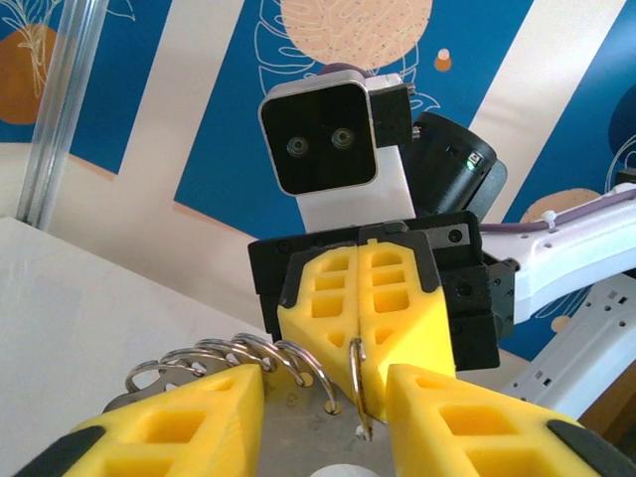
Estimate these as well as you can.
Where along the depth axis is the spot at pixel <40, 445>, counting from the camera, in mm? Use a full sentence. Relative to the camera, the spot at pixel <40, 445> sits at a depth of 341 mm.
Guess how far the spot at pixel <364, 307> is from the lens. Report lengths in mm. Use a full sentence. The depth of the spot at pixel <364, 307> is 114 mm.
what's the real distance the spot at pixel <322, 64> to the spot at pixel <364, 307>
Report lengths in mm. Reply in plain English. Straight-line distance, the spot at pixel <322, 64> to the spot at pixel <364, 307>: 607 mm.
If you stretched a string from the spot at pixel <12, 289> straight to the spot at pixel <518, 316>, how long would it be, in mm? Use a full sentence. Measured point to point, the spot at pixel <12, 289> and the spot at pixel <518, 316> are 590 mm apart.
